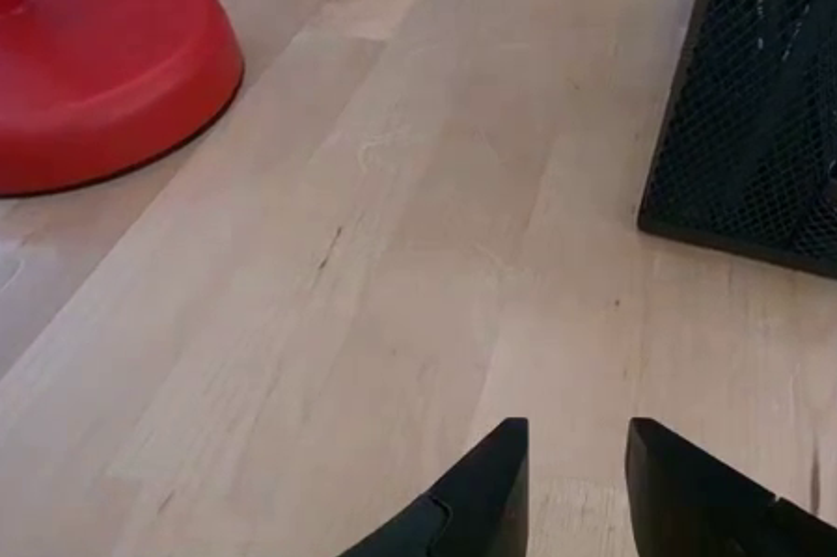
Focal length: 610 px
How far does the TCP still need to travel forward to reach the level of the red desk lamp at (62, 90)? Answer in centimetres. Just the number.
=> 14.3
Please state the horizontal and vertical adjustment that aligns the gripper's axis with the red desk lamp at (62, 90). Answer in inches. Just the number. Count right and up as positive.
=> -6.9, 2.7
